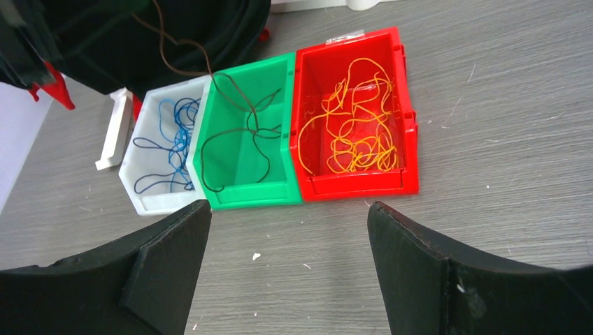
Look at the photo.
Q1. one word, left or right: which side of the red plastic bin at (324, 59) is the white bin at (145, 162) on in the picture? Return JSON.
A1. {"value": "left"}

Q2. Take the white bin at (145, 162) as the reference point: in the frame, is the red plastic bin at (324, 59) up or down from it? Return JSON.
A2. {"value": "up"}

